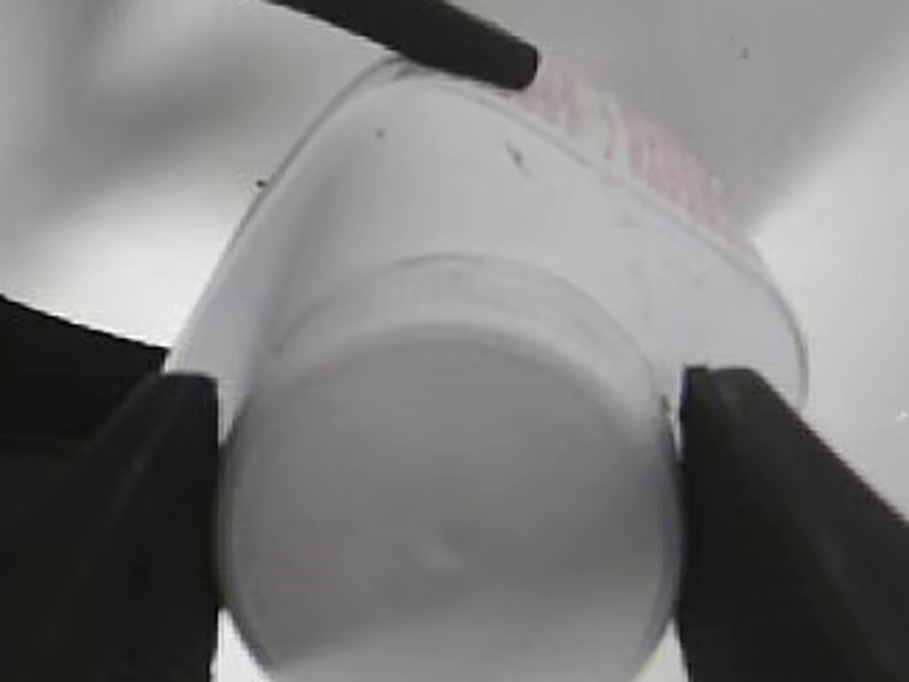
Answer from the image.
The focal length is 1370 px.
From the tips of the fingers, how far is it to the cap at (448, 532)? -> 0.5 inches.
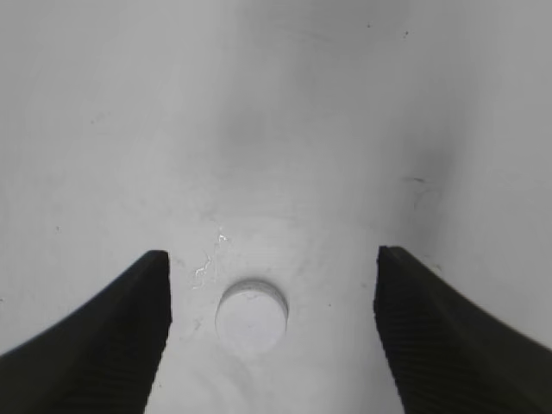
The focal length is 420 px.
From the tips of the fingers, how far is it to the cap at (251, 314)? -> 4.8 inches.
